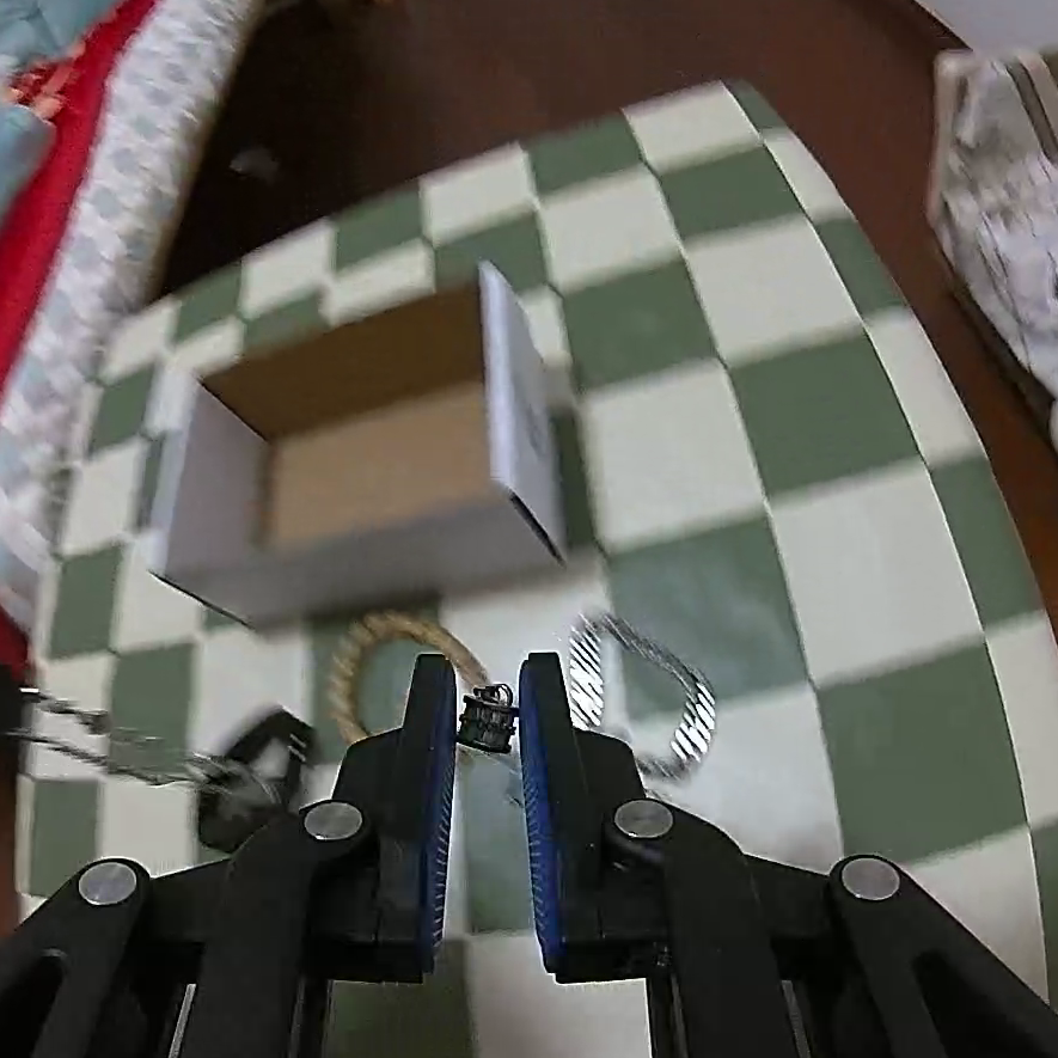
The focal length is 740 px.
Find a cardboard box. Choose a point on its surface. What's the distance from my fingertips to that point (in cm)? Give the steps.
Where the fingertips would meet: pixel (491, 691), depth ~ 12.9 cm
Cardboard box: pixel (373, 459), depth ~ 38.3 cm
Ahead = object depth - fingertip depth = 38.3 - 12.9 = 25.4 cm
Right of the fingertips ~ -6.0 cm
Down from the fingertips ~ -5.1 cm
Distance = sqrt(ahead**2 + right**2 + down**2) = sqrt(25.4**2 + (-6.0)**2 + (-5.1)**2) = 26.6 cm
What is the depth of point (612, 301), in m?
0.376
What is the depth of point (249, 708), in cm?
34.3
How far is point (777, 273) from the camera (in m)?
0.345
